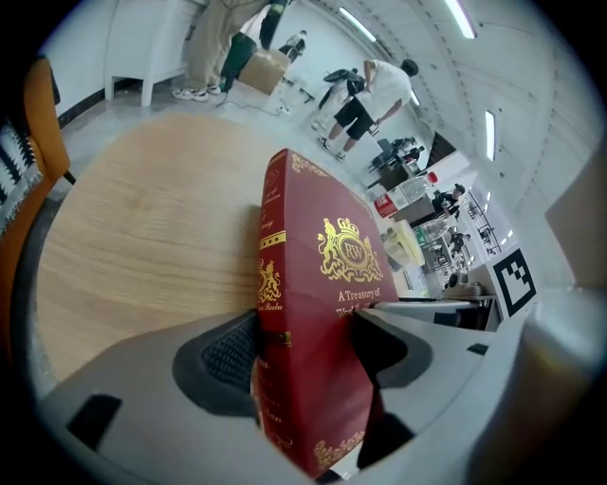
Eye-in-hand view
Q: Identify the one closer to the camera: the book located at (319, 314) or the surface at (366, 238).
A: book located at (319, 314)
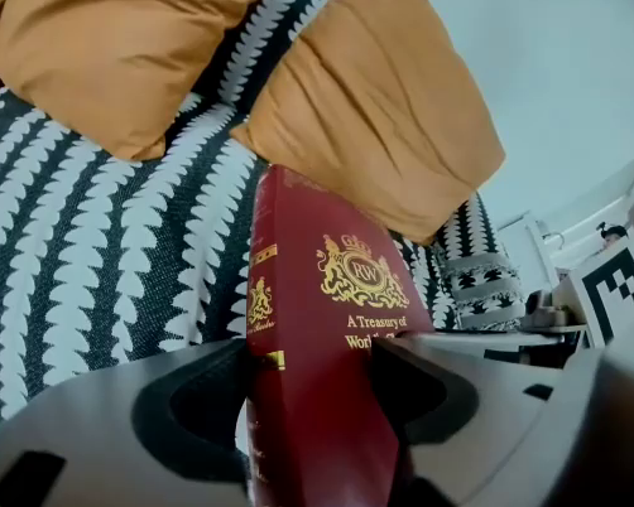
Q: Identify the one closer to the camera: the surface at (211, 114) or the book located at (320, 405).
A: book located at (320, 405)
